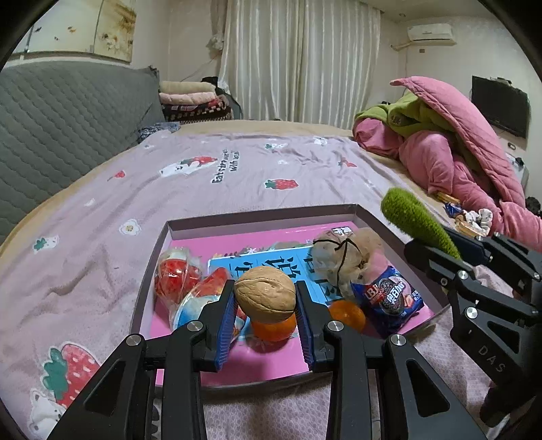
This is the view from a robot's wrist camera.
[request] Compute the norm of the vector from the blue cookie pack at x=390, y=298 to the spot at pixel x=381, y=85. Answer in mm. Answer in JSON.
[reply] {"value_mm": 3393}
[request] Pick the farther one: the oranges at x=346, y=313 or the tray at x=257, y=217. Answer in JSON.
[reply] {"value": "tray"}
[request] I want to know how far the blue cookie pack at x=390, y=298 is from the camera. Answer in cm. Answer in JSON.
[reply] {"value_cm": 15.9}
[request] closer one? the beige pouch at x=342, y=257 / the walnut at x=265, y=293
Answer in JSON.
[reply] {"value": "walnut"}
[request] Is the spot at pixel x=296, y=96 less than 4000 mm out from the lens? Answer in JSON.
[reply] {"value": true}
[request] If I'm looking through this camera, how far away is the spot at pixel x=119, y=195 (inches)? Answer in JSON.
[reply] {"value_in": 14.7}
